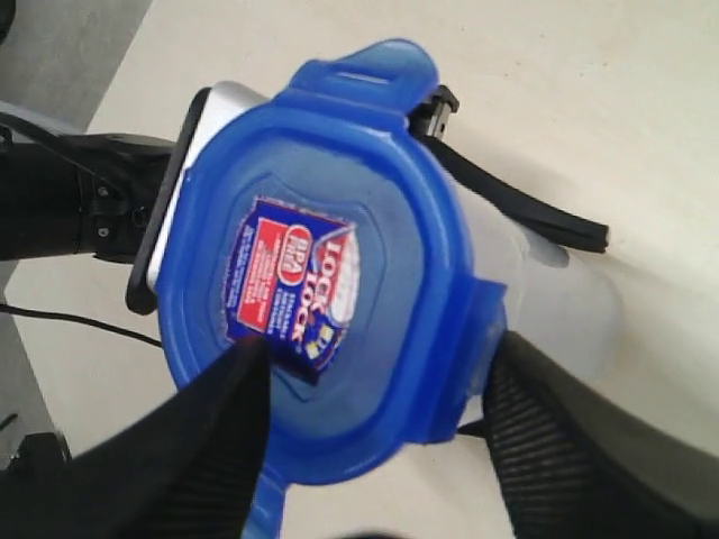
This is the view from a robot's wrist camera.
Compute the norm of the vector from the red-and-white sticker at (290, 282) to the lid at (338, 202). Tell me briefly. Answer: Estimated: 1.9 centimeters.
Give me the direct distance from pixel (224, 372) to pixel (626, 52). Tell me briefly. Answer: They're about 22.8 centimeters apart.
distance from camera to pixel (654, 180)? Tell me briefly. Answer: I'd estimate 22.9 centimeters.
how far pixel (74, 322) from pixel (572, 412)
Tell me briefly. Answer: Best guess: 48.3 centimeters.
